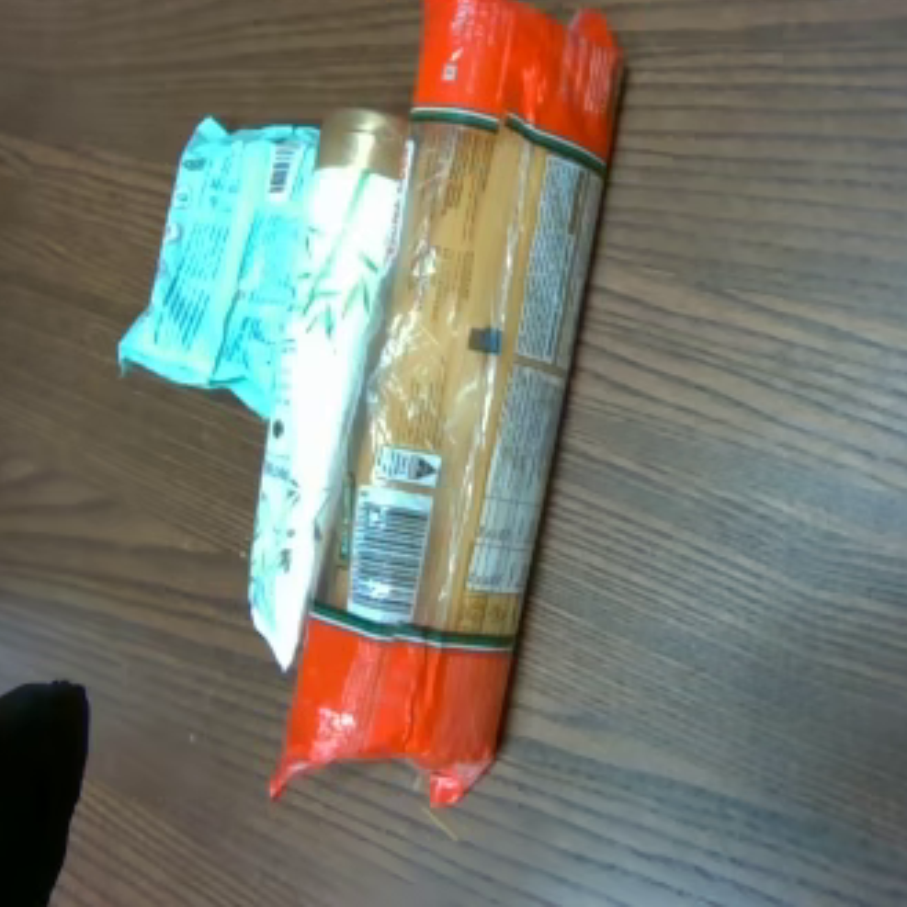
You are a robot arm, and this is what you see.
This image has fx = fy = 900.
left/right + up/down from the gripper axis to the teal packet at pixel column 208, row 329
left 13.0 cm, down 5.7 cm

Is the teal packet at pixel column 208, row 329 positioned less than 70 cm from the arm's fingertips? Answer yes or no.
yes

